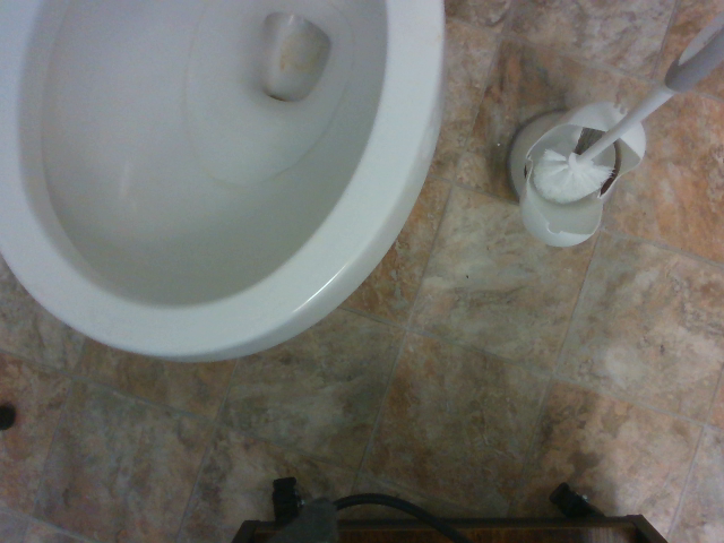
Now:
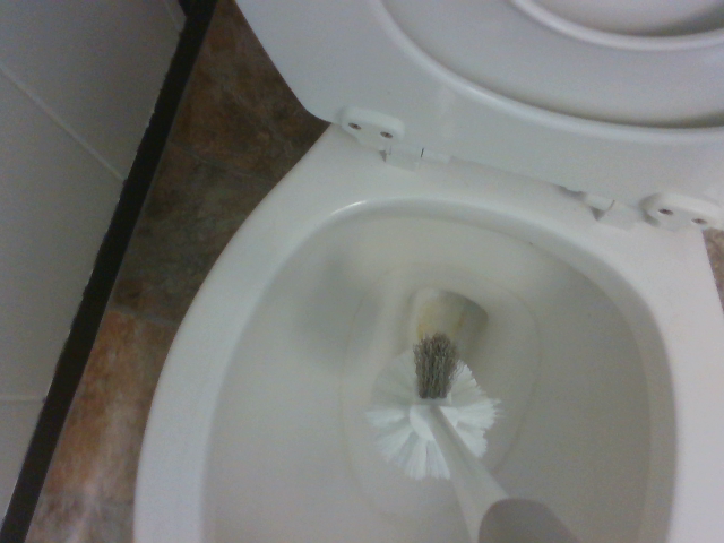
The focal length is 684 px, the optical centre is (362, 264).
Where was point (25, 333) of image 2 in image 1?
out of view
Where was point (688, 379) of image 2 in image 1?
[388, 63]
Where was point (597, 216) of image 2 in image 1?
out of view
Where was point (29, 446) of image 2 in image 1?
out of view
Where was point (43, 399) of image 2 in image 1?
out of view
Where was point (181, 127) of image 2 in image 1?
out of view
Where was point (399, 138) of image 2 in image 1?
out of view
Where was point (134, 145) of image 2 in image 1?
out of view
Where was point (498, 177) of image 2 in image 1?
out of view
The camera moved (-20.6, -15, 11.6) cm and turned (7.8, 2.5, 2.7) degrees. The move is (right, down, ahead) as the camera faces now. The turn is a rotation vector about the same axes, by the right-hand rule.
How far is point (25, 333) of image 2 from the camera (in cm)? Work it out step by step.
Match in image 1: out of view, so can't triangulate
Estimated depth ~ 59.7 cm
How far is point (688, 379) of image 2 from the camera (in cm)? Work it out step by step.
Match in image 1: (388, 63)
Lens distortion: small
Corrected for the turn = (388, 63) rotated by (-7.8, -2.5, -2.7) degrees = (351, 161)
Disparity in x = 351 - 688 = -337 px
Pixels from centre = 351 - 362 = -11 px
Depth = (focal length * move right - pixels from centre * move ahead) / disparity = (684 * (-20.6) - (-11) * 11.6) / (-337) = (-14090.4 - (-127.6)) / (-337) = -13962.8 / (-337) = 41.4 cm
